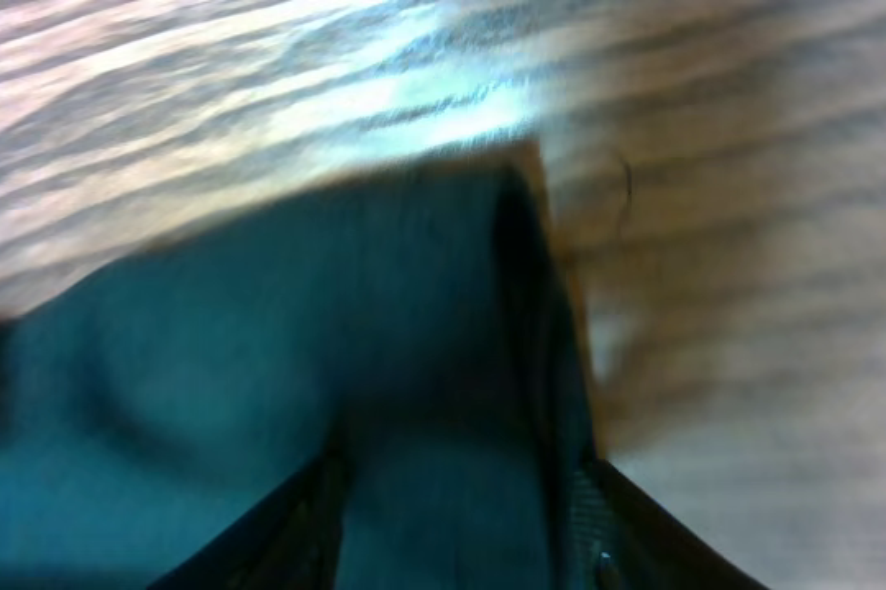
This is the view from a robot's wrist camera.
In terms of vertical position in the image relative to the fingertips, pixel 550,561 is further down.
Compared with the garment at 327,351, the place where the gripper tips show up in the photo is lower.
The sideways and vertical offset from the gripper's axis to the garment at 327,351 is 0.023 meters to the left and 0.021 meters up.
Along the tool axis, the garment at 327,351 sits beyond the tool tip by 0.011 meters.
